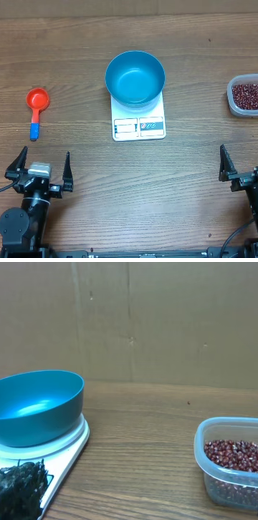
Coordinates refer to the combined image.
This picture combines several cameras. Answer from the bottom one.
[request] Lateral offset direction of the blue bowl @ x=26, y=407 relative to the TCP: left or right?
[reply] Going by the photo, left.
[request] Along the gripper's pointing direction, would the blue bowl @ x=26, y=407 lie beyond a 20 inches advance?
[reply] nope
